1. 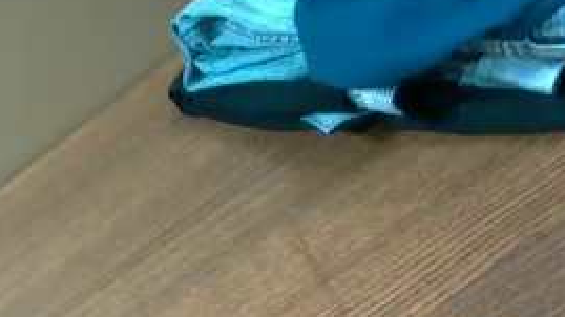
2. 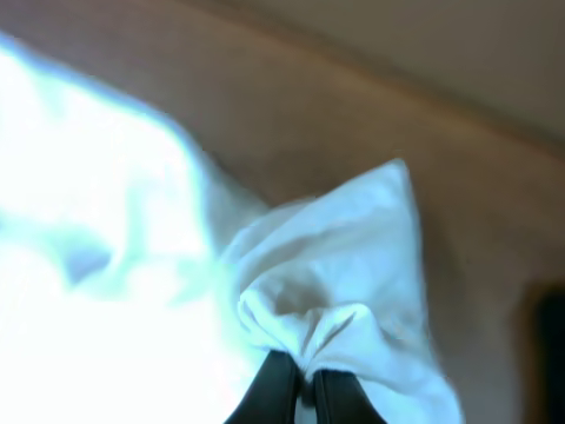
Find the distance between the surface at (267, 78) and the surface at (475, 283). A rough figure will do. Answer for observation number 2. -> 20 cm
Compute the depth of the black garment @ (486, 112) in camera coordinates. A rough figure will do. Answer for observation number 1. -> 34 cm
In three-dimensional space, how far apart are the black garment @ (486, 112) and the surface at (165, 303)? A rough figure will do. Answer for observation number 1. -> 19 cm
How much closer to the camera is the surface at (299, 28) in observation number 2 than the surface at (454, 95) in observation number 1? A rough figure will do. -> 8 cm
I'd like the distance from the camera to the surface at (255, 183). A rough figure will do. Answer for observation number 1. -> 41 cm
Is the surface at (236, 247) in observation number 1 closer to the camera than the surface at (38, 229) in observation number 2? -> nope
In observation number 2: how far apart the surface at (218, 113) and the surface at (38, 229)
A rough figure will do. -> 14 cm
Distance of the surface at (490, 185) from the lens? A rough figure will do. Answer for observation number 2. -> 25 cm
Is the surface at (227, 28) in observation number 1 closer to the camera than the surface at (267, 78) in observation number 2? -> nope
